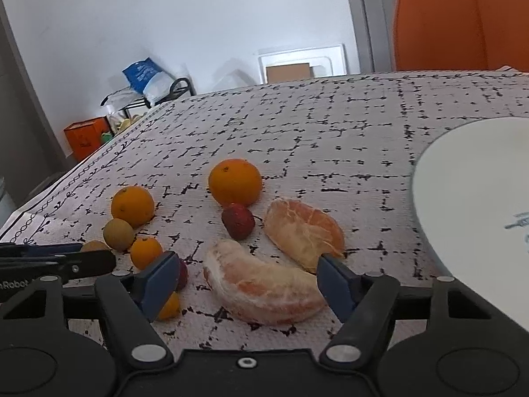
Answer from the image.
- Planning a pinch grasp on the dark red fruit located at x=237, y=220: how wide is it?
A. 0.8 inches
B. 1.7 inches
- A
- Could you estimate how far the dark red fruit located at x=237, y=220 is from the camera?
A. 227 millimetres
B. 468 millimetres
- A
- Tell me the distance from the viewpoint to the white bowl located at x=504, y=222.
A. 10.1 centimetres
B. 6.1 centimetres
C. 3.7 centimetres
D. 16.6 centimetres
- D
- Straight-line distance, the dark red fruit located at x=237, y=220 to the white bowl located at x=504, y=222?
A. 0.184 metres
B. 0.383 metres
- A
